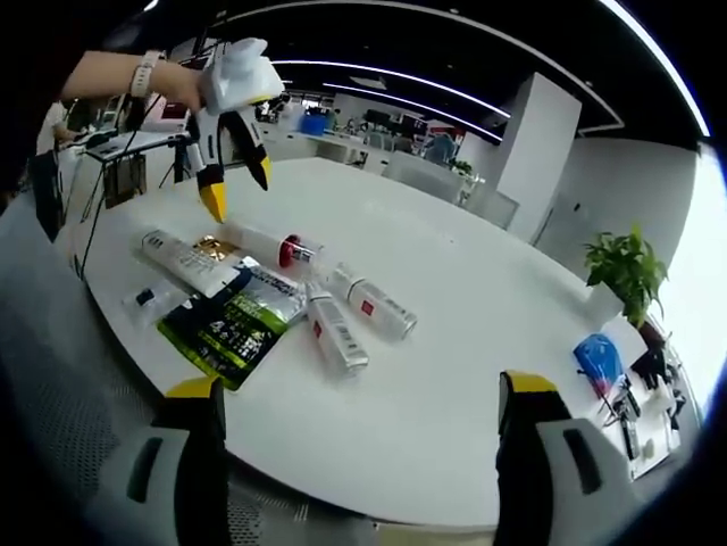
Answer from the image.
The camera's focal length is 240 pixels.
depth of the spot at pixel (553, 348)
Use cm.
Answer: I'd say 32.3 centimetres.
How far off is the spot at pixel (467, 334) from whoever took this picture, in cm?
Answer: I'd say 29.9 centimetres.
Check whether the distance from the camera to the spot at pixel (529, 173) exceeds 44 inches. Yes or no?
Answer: yes
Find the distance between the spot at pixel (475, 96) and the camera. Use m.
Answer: About 3.264 metres from the camera.
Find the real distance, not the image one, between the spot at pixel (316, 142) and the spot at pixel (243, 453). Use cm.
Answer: 309.1 centimetres or so.
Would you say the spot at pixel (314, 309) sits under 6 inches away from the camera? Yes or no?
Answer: no
